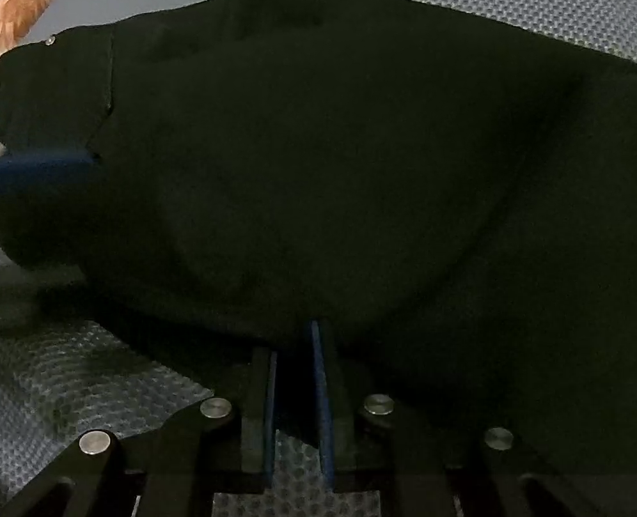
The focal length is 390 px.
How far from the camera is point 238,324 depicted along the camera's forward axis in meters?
0.139

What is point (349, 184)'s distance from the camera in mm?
146

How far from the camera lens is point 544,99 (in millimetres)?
137

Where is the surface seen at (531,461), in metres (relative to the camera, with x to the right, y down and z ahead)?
(0.041, 0.039, 0.059)

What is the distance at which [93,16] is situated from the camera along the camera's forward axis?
310 mm

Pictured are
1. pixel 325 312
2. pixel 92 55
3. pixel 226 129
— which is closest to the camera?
pixel 325 312

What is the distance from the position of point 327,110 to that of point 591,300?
127mm

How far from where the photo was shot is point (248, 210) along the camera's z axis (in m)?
0.155

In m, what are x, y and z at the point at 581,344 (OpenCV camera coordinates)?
(0.088, 0.030, 0.109)

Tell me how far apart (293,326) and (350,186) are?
0.055 m

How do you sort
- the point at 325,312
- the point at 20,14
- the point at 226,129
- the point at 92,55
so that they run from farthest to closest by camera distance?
the point at 20,14 > the point at 92,55 > the point at 226,129 > the point at 325,312

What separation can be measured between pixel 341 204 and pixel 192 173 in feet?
0.232

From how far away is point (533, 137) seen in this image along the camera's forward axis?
13.6cm

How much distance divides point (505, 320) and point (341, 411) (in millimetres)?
67

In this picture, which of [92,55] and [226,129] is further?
[92,55]

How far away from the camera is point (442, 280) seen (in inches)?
5.02

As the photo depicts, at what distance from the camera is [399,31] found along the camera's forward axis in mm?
163

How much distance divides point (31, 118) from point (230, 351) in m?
0.211

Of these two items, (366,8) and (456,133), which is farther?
(366,8)

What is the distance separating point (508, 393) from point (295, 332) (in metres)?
0.076

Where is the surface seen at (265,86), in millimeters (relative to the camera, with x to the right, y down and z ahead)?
(-24, -79, 168)

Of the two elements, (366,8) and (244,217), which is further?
(366,8)

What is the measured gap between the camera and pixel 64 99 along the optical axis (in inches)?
8.01
